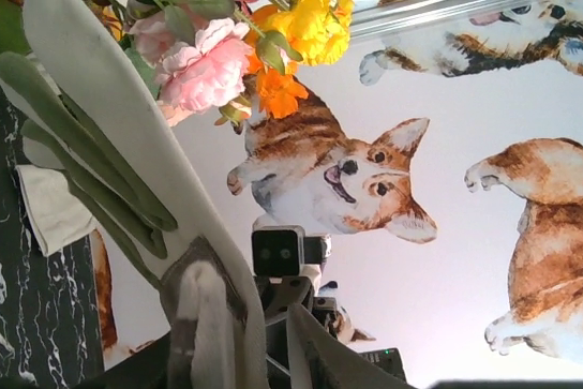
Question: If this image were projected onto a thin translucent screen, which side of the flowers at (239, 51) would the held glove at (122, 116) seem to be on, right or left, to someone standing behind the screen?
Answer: right

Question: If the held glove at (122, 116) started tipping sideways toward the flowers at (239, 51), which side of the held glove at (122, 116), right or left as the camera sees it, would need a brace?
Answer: right

